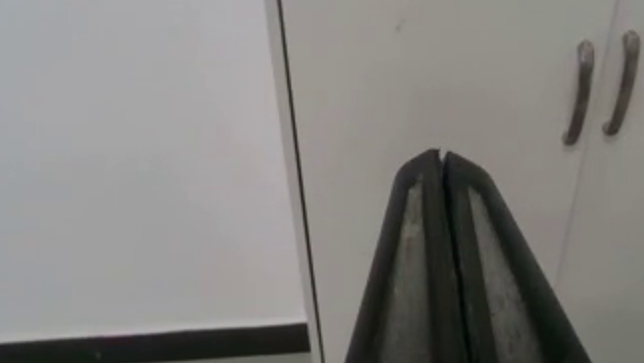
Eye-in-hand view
Q: Point to any handles, then give the depth in cm. Return JSON.
A: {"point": [583, 94], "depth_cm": 46}
Q: I'd like to know the distance between the white cabinet seen at column 411, row 54 and the point at column 248, row 122. I need it in cm. Roughly is fine. Return JSON.
A: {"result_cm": 38}
